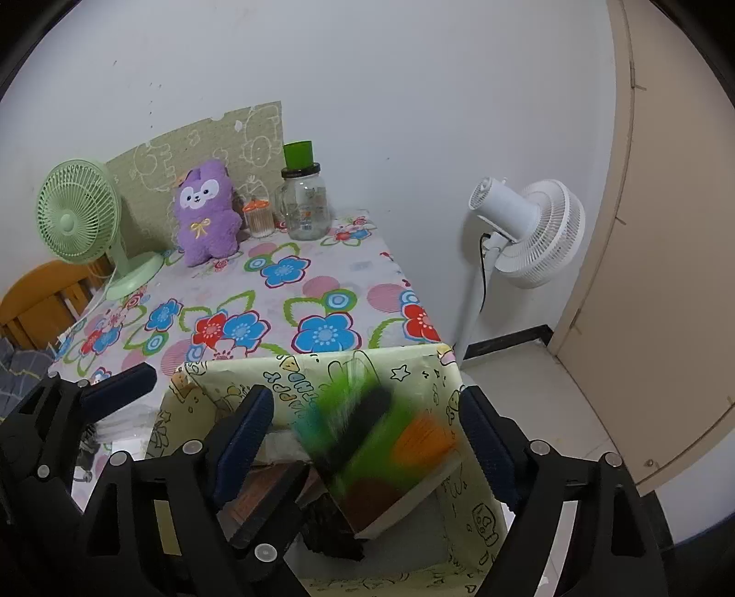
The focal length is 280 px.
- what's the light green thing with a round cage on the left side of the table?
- it's a small electric fan on a stand.
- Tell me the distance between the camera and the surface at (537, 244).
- Roughly 528mm.
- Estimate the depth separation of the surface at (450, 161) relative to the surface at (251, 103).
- My estimate is 177mm.
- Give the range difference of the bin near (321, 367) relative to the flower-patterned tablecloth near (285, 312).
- That's about -190mm.
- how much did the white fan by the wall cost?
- can't tell from the photo
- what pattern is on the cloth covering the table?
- colourful flowers, leaves and circles
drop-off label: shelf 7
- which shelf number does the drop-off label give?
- the label says shelf 7.
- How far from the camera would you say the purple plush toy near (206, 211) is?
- Estimated at 465mm.
